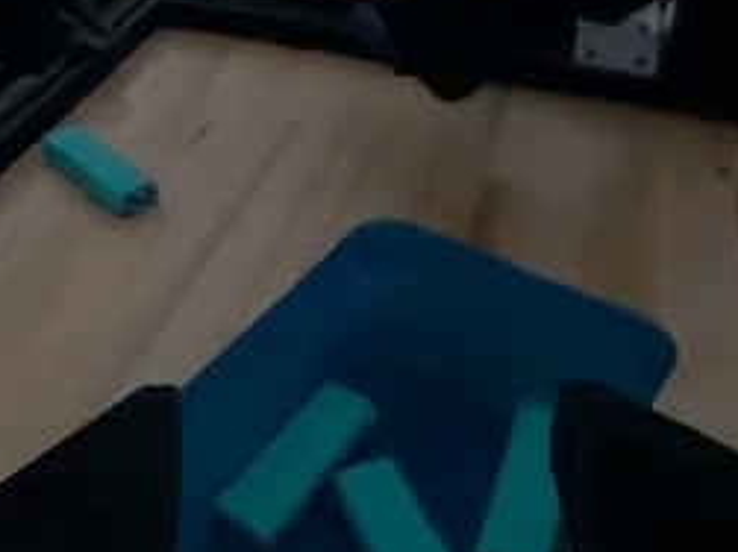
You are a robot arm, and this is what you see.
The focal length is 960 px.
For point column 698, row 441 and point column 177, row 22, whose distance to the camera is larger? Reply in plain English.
I'd go with point column 177, row 22.
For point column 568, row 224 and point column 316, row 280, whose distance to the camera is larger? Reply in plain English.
I'd go with point column 568, row 224.
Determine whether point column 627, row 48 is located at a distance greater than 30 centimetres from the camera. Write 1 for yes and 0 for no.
1
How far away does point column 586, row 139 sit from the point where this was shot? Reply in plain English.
Roughly 57.5 centimetres from the viewpoint.
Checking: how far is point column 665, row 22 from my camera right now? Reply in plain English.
The depth is 61.2 centimetres.
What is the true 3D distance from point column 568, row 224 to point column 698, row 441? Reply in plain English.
It's about 42.4 centimetres.
